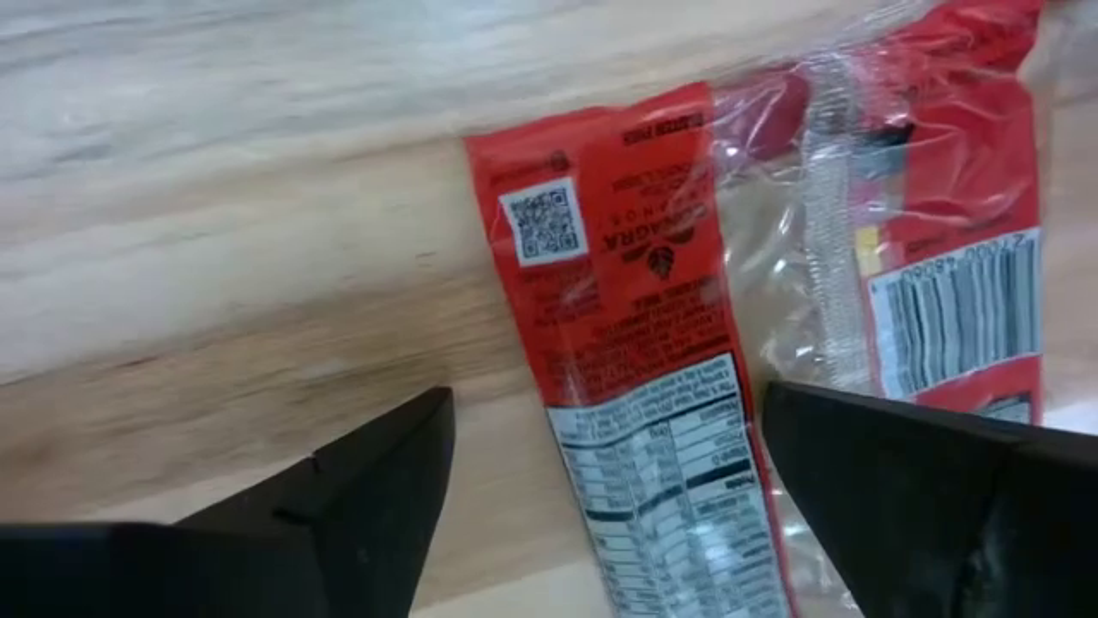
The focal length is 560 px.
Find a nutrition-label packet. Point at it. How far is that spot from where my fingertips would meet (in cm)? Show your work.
Where the fingertips would meet: at (605, 412), depth ≈ 11.0 cm
Nutrition-label packet: at (654, 445), depth ≈ 10.8 cm
Ahead = object depth - fingertip depth = 10.8 - 11.0 = -0.2 cm
Right of the fingertips ≈ 1.0 cm
Down from the fingertips ≈ 0.6 cm
Total distance = sqrt(ahead^2 + right^2 + down^2) = sqrt((-0.2)^2 + 1.0^2 + 0.6^2) = 1.2 cm
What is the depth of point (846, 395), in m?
0.094
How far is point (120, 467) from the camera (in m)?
0.096
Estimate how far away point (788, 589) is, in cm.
12.2
